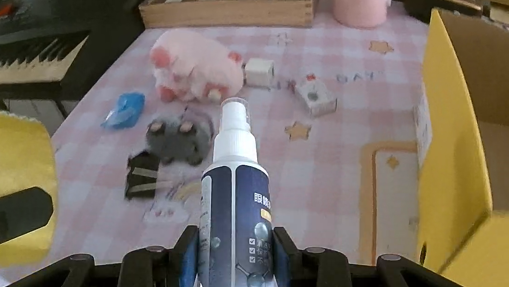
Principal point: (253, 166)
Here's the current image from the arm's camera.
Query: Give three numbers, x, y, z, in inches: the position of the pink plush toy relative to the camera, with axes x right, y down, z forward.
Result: -1.6, -3.5, 13.7
